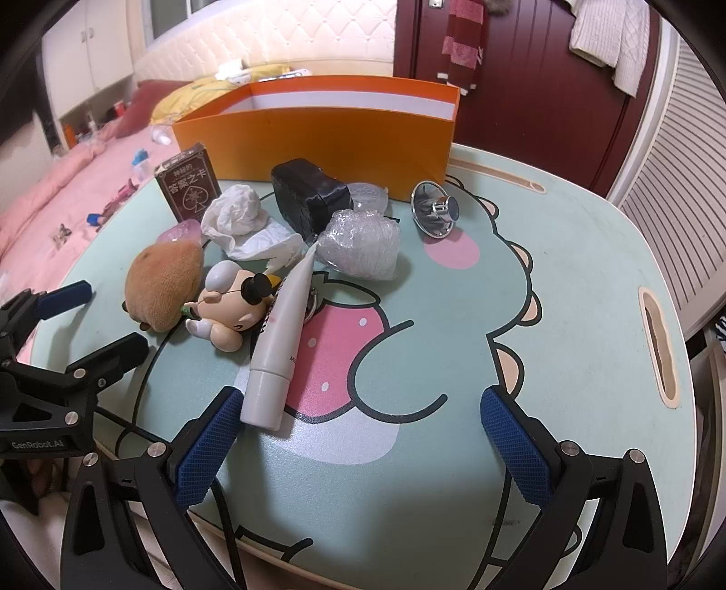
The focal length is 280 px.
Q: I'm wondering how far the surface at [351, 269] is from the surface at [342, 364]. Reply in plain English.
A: The Euclidean distance from the surface at [342, 364] to the surface at [351, 269] measures 4.3cm.
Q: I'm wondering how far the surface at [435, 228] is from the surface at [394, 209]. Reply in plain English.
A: The Euclidean distance from the surface at [394, 209] to the surface at [435, 228] measures 3.9cm.
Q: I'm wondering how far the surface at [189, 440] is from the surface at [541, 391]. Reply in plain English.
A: The Euclidean distance from the surface at [541, 391] to the surface at [189, 440] measures 14.9cm.
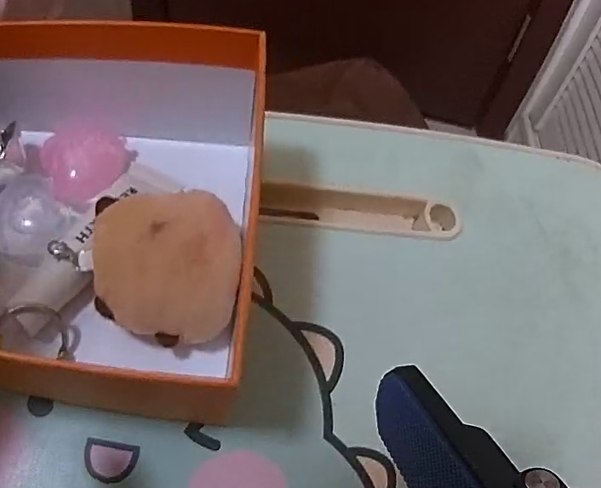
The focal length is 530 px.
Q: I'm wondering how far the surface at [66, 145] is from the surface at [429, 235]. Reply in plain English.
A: The Euclidean distance from the surface at [429, 235] to the surface at [66, 145] measures 16.3cm.
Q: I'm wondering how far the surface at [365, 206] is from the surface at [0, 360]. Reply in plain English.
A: The Euclidean distance from the surface at [0, 360] to the surface at [365, 206] measures 16.0cm.
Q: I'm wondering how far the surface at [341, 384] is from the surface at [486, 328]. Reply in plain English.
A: The Euclidean distance from the surface at [486, 328] to the surface at [341, 384] measures 6.9cm.
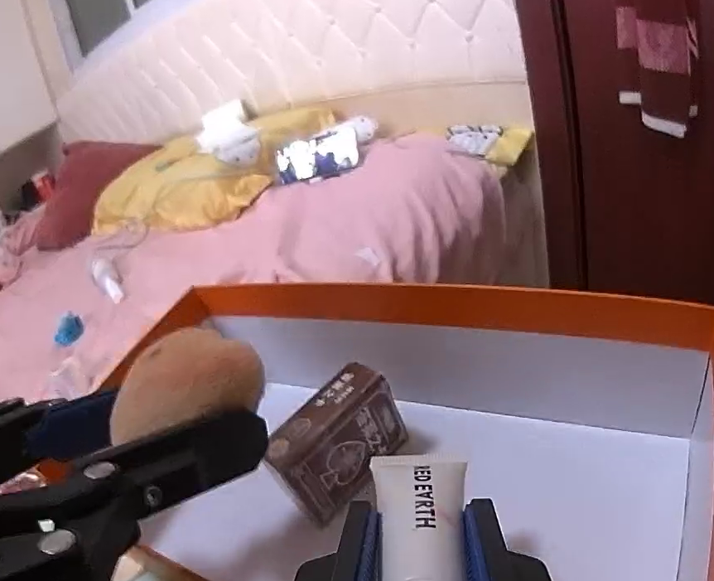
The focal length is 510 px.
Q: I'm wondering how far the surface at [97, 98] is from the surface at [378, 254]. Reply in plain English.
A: The Euclidean distance from the surface at [378, 254] to the surface at [97, 98] measures 148.9cm.
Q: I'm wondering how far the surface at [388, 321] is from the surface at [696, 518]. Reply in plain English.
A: The Euclidean distance from the surface at [696, 518] to the surface at [388, 321] measures 13.9cm.
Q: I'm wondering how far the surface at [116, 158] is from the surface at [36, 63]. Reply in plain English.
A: The Euclidean distance from the surface at [36, 63] to the surface at [116, 158] measures 95.8cm.
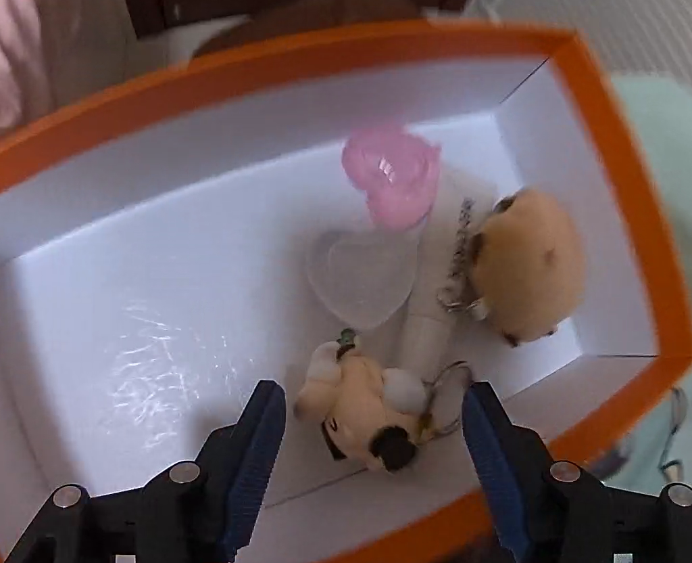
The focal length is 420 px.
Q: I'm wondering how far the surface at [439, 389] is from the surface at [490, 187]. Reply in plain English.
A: The Euclidean distance from the surface at [490, 187] to the surface at [439, 389] measures 8.7cm.
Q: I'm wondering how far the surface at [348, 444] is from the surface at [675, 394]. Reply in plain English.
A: The Euclidean distance from the surface at [675, 394] to the surface at [348, 444] measures 19.8cm.
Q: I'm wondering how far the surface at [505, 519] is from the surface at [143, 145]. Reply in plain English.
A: The Euclidean distance from the surface at [143, 145] to the surface at [505, 519] measures 13.2cm.
